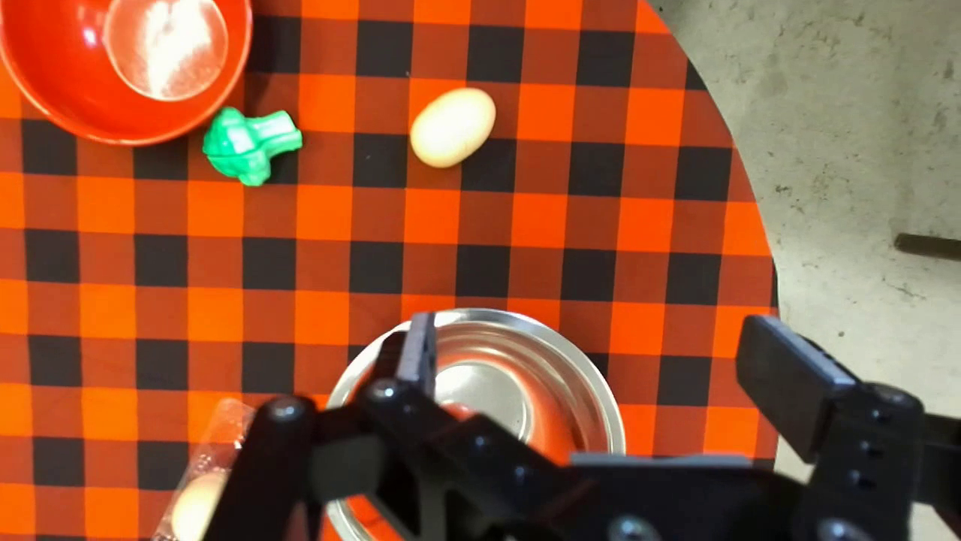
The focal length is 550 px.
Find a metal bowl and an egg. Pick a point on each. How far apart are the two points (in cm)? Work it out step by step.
Metal bowl: pixel (515, 373), depth ≈ 42.7 cm
Egg: pixel (452, 126), depth ≈ 37.5 cm
Gap in the image plane ≈ 18.3 cm
Depth gap = 42.7 − 37.5 = 5.2 cm
Total distance = √(gap in the image plane² + depth gap²) = √(18.3² + 5.2²) = 19.0 cm
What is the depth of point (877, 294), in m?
1.16
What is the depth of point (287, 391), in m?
0.43
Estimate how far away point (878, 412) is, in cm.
10.7
